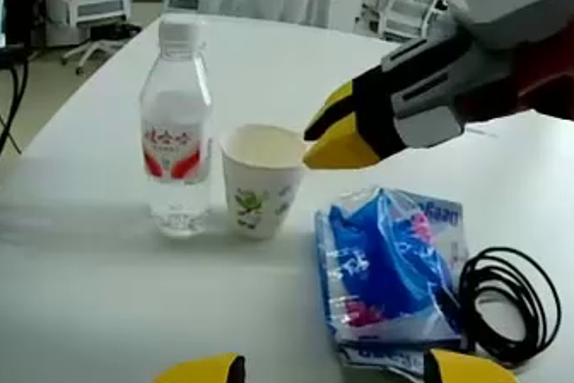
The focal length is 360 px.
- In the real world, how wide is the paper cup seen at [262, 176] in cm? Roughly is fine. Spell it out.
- six centimetres
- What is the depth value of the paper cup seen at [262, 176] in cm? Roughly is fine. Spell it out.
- twenty-six centimetres
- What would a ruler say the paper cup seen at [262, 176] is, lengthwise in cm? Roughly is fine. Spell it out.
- ten centimetres
